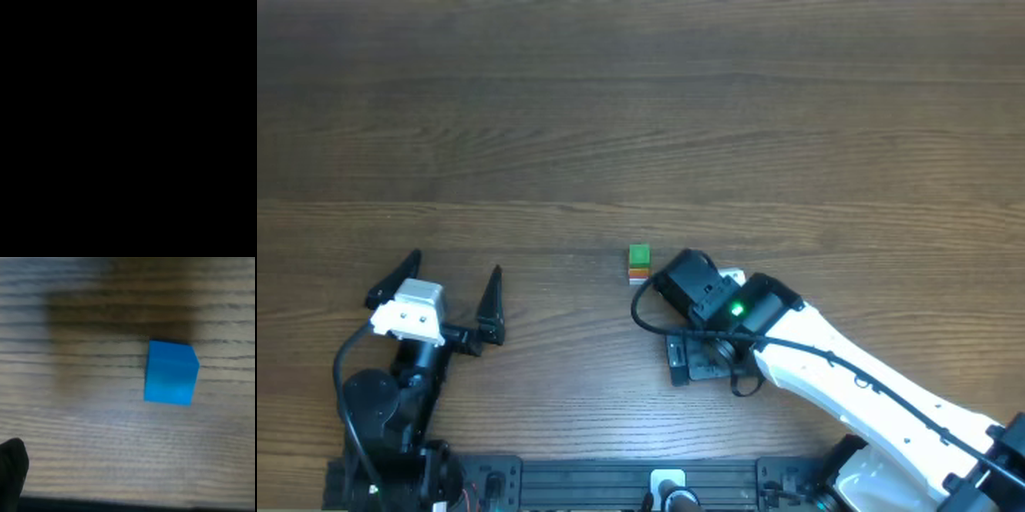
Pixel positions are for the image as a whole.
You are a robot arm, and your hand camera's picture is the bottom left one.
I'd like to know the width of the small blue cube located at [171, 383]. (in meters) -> 0.027
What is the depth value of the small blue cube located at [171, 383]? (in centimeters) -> 13.5
